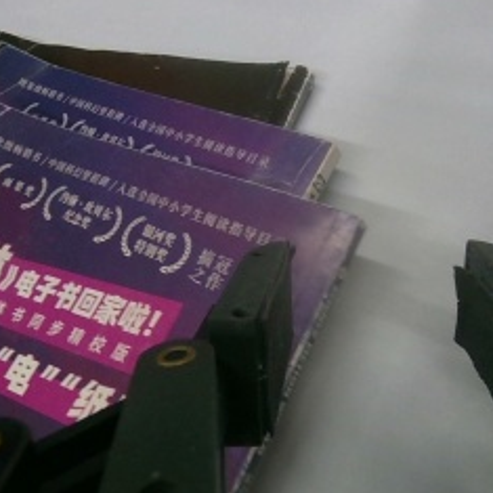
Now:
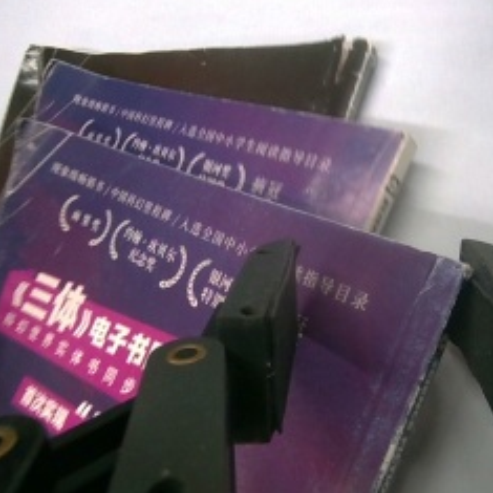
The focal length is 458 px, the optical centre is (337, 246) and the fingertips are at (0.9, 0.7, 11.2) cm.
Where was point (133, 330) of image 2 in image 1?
[63, 280]
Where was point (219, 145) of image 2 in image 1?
[168, 139]
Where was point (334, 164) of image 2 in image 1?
[272, 162]
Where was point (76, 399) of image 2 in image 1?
out of view
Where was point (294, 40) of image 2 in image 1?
[243, 60]
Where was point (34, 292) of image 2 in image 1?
out of view
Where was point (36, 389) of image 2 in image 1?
out of view
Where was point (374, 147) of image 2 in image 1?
[306, 151]
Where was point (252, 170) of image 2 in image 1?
[198, 161]
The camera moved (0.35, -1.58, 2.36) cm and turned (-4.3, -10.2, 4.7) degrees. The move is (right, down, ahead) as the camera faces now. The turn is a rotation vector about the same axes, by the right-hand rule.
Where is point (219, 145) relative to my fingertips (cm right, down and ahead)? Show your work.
Match in image 1: (168, 139)
Lens distortion: small
Without the rotation = (168, 139) rotated by (4.3, 10.2, -4.7) degrees = (244, 119)
Parallax in y = 119 - 145 = -26 px
Pixels from centre = 119 - 246 = -127 px
Depth = (focal length * move down - pixels from centre * move ahead) / parallax = (458 * (-1.58) - (-127) * 2.36) / (-26) = (-723.64 - (-299.72)) / (-26) = -423.92 / (-26) = 16.3 cm
Right of the camera = (x - centre x) * depth / focal length = (219 - 337) * 16.3 / 458 = -4.2 cm
Down from the camera = (y - centre y) * depth / focal length = (145 - 246) * 16.3 / 458 = -3.6 cm
Offset = (right, down, depth) - fingertips = (-4.2, -3.6, 16.3) - (0.9, 0.7, 11.2) = (-5.1, -4.3, 5.1) cm
Between the fingers? no
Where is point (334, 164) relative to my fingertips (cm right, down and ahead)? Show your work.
Match in image 1: (272, 162)
Lens distortion: small
Without the rotation = (272, 162) rotated by (4.3, 10.2, -4.7) degrees = (345, 129)
Parallax in y = 129 - 164 = -35 px
Pixels from centre = 129 - 246 = -117 px
Depth = (focal length * move down - pixels from centre * move ahead) / parallax = (458 * (-1.58) - (-117) * 2.36) / (-35) = (-723.64 - (-276.12)) / (-35) = -447.52 / (-35) = 12.8 cm
Right of the camera = (x - centre x) * depth / focal length = (334 - 337) * 12.8 / 458 = -0.1 cm
Down from the camera = (y - centre y) * depth / focal length = (164 - 246) * 12.8 / 458 = -2.3 cm
Offset = (right, down, depth) - fingertips = (-0.1, -2.3, 12.8) - (0.9, 0.7, 11.2) = (-1.0, -3.0, 1.6) cm
Between the fingers? no
